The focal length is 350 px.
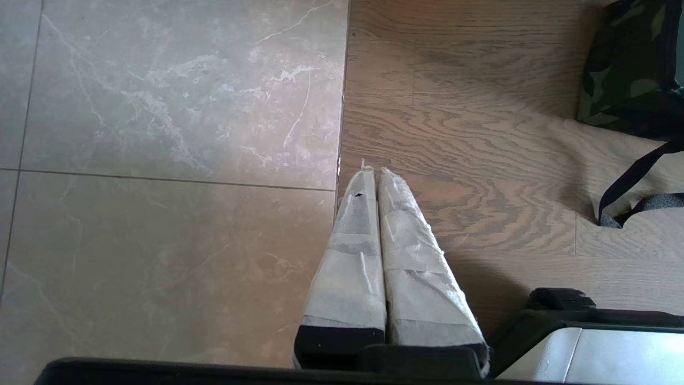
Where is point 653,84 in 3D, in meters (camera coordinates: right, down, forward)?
(0.444, -0.160, 0.483)

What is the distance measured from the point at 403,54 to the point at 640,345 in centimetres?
56.1

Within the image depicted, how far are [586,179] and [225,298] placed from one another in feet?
2.281

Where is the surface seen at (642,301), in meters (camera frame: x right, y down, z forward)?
(0.537, 0.185, 0.606)

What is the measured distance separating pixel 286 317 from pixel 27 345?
492mm

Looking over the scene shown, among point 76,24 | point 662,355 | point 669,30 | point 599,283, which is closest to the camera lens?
point 662,355

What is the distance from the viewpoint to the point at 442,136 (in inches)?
25.34

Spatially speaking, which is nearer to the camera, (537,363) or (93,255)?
(537,363)

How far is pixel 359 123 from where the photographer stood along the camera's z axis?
25.63 inches

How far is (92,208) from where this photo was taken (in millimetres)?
647

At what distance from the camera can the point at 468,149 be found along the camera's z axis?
0.640 m

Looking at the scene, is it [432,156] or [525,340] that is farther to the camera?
[432,156]

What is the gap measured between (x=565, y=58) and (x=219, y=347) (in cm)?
83.4

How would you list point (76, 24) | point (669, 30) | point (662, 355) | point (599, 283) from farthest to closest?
1. point (76, 24)
2. point (599, 283)
3. point (669, 30)
4. point (662, 355)

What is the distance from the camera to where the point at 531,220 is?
62.5 centimetres

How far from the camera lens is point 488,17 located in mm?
660

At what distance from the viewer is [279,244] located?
2.063 ft

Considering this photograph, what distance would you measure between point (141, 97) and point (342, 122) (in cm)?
39.2

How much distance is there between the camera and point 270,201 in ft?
2.095

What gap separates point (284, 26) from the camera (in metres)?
0.673

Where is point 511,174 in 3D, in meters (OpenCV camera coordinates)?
(0.316, -0.043, 0.633)

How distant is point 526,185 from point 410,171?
8.46 inches
